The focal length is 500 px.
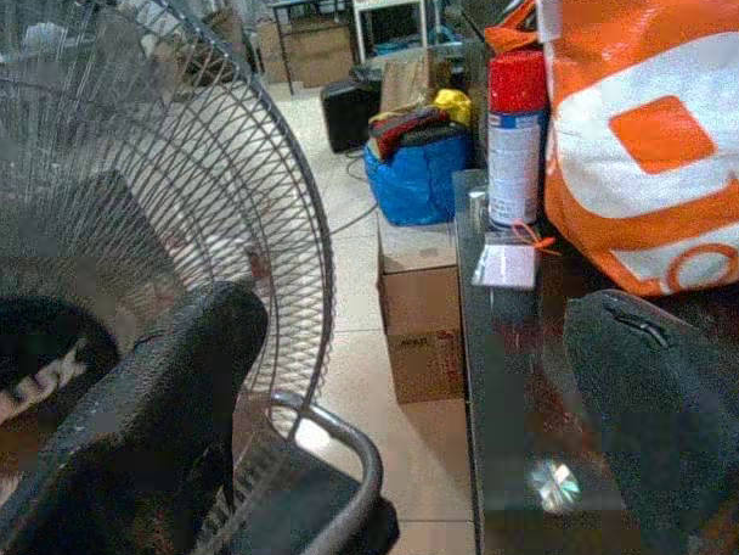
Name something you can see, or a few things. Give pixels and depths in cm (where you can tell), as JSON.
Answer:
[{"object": "paper tag", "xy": [505, 264], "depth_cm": 53.4}, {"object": "blue bag", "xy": [418, 180]}, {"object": "red spray can", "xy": [515, 136], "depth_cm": 50.5}]

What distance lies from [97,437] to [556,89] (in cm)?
46.3

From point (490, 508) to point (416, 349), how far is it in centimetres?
67.9

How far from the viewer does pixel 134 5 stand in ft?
0.810

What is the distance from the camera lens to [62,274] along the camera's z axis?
0.283m

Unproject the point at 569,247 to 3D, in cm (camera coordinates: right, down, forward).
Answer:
(22.1, -3.3, 53.1)

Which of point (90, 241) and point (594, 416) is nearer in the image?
point (594, 416)

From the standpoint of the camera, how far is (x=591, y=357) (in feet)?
0.290

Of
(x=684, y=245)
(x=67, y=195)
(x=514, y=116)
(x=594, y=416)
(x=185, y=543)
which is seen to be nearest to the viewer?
(x=185, y=543)

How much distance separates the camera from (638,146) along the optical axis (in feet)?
1.233

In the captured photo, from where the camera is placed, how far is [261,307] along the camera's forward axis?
0.328 ft

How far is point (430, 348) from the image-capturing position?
0.993 meters

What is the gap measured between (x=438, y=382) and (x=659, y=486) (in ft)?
3.302

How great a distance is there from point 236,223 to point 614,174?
12.00 inches

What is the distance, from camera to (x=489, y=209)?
60.5 cm

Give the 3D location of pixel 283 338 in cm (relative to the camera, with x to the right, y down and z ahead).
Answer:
(-6.8, 4.9, 39.0)

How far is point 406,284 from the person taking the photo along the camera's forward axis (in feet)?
3.396

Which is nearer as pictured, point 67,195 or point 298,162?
point 67,195
